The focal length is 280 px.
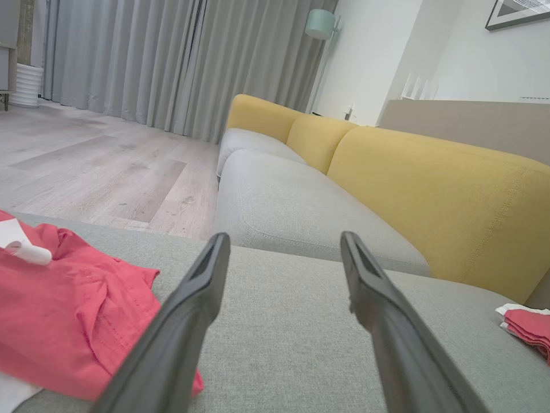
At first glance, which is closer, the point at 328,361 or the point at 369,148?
the point at 328,361

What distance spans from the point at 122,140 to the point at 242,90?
1.602m

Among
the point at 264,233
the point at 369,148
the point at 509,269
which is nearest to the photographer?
the point at 264,233

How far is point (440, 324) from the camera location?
1.197 ft

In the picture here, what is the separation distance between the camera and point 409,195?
0.967m

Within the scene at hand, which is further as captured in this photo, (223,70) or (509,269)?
(223,70)

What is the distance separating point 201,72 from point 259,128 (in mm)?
1184

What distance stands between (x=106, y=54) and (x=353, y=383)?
3878 mm

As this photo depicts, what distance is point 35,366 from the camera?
157 millimetres

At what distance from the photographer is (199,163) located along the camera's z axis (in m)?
2.364

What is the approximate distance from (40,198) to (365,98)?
2.049m

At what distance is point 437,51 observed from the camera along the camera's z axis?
1.784 metres

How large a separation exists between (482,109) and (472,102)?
2.84 inches

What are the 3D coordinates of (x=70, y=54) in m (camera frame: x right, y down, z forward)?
(-2.158, -1.611, 2.991)

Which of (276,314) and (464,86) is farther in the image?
(464,86)

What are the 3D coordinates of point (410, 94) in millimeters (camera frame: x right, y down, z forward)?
(869, -719, 1786)

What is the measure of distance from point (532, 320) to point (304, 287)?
1.200 ft

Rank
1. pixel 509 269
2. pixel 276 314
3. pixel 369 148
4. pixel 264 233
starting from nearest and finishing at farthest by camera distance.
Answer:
pixel 276 314, pixel 264 233, pixel 509 269, pixel 369 148

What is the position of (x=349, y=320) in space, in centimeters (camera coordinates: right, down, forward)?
(8.6, 13.2, 31.4)

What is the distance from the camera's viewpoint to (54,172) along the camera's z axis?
139.4 cm

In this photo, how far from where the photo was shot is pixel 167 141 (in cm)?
281.1

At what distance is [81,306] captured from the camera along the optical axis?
8.15 inches

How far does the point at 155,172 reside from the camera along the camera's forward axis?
183.6 centimetres
